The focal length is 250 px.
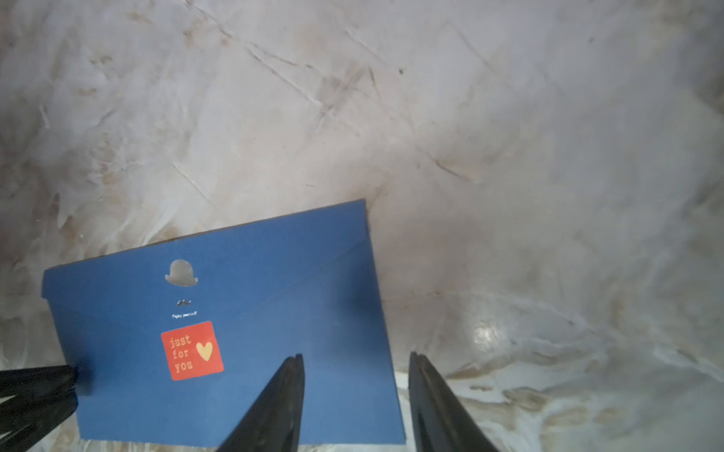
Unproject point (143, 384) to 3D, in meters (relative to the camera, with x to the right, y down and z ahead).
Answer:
(-0.128, 0.090, 0.152)

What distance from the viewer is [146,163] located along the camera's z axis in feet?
0.473

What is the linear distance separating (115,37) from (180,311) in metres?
0.150

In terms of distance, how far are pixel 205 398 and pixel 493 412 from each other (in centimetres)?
14.9

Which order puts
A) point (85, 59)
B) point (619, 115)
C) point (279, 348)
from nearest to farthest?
point (619, 115) → point (279, 348) → point (85, 59)

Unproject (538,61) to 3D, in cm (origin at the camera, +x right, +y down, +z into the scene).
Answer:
(7.1, -5.9, 9.8)

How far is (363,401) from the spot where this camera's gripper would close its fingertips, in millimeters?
39

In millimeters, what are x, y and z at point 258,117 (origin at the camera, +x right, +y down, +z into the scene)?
(-49, -50, 127)

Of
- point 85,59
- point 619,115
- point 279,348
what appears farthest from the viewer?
point 85,59

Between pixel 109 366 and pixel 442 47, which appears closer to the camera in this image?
pixel 442 47

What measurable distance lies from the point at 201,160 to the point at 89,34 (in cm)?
10.4

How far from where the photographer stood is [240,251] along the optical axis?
132 millimetres

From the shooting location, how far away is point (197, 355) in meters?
0.141

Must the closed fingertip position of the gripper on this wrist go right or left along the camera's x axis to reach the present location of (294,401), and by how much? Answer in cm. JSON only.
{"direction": "left", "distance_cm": 2.1}

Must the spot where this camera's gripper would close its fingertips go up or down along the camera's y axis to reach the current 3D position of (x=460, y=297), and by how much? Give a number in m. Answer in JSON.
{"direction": "up", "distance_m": 0.021}

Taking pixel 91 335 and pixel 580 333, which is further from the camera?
pixel 91 335

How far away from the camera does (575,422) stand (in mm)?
102

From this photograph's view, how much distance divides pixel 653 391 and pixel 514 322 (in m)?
0.052

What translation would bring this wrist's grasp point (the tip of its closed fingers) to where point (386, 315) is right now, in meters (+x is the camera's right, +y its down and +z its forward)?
(0.013, -0.011, 0.022)

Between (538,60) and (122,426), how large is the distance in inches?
11.35

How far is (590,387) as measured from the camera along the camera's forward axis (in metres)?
0.100

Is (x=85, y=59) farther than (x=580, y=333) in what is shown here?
Yes

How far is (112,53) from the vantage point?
0.477 ft

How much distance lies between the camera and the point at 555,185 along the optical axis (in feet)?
0.326

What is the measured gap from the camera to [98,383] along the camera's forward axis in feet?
0.529

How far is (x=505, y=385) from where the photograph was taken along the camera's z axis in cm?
10.7

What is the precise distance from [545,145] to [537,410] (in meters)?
0.101
